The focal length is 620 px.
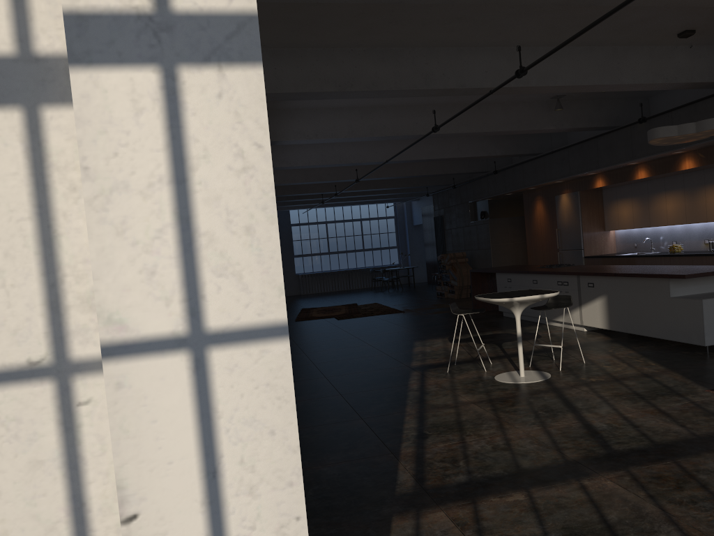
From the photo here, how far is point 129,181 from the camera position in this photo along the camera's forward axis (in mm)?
1334

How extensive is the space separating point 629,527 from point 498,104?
884cm

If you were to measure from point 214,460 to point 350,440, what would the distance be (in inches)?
154

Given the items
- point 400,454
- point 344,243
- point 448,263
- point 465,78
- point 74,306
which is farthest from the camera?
point 344,243

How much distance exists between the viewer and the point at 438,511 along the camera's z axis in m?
3.65

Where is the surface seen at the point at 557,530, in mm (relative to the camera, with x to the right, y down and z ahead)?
(929, 1326, 3289)

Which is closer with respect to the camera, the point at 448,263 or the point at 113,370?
the point at 113,370

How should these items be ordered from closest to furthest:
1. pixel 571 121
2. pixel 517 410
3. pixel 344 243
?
pixel 517 410 → pixel 571 121 → pixel 344 243

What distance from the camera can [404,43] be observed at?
23.9 feet

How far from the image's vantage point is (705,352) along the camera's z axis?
739 centimetres

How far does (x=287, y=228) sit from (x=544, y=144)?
1397cm

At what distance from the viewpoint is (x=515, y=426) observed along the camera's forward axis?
17.0 ft

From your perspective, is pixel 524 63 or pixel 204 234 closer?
pixel 204 234

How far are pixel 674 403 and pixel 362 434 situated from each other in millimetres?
2754

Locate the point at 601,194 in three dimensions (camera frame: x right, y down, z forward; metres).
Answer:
(4.70, -1.88, 13.30)

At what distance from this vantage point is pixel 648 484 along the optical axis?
3.77 metres

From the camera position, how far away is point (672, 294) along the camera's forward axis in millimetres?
7739

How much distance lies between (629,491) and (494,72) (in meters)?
5.59

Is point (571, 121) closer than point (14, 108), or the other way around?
point (14, 108)

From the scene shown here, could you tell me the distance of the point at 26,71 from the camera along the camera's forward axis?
1401mm

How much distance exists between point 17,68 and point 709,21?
820 centimetres

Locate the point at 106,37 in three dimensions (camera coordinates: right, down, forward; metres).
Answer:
(-0.59, -0.52, 1.32)

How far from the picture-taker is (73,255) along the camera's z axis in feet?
4.71
